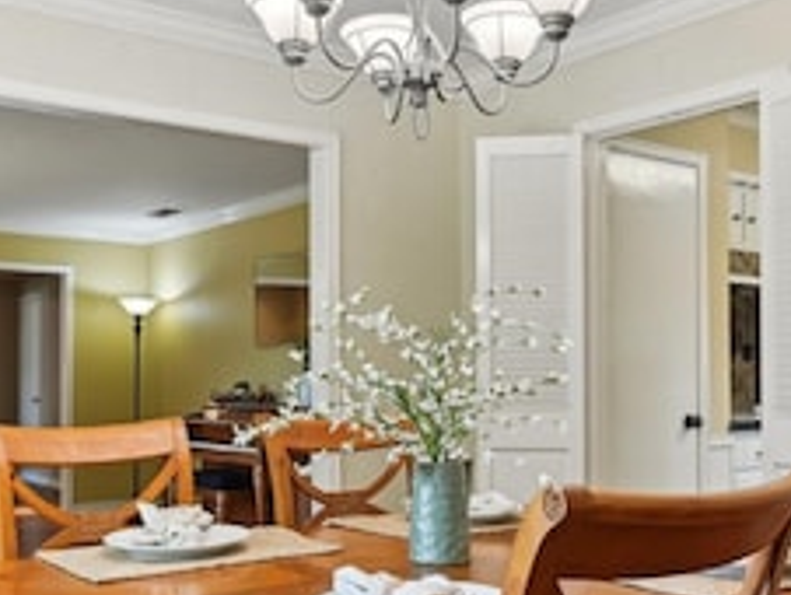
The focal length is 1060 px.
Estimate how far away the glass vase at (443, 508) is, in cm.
187.9
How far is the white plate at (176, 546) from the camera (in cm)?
196.8
